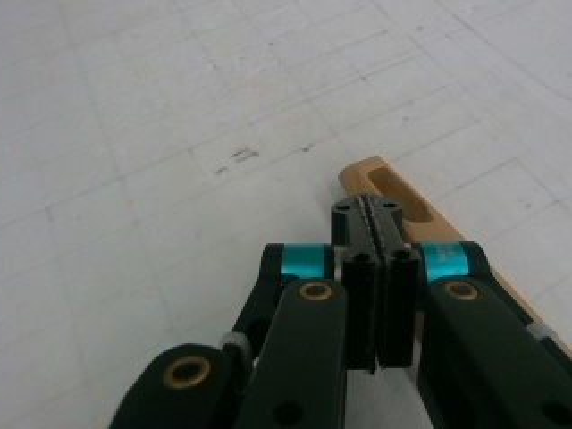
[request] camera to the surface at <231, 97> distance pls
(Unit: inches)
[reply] Approx. 5.8 in.
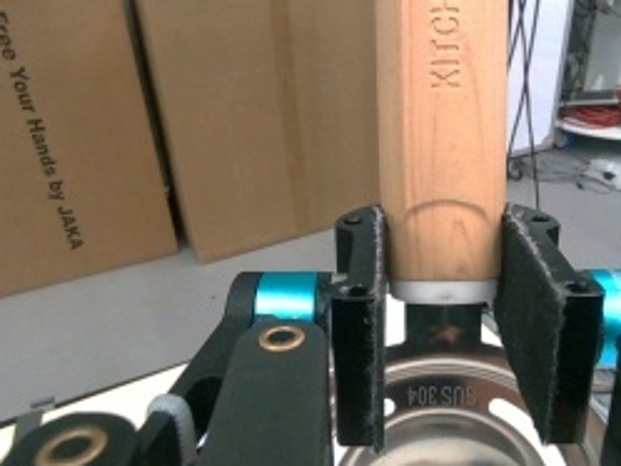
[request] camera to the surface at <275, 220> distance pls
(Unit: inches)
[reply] Approx. 76.1 in.
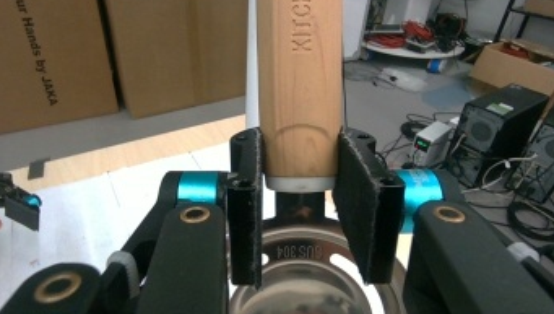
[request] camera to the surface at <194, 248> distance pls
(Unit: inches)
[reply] Approx. 2.2 in.
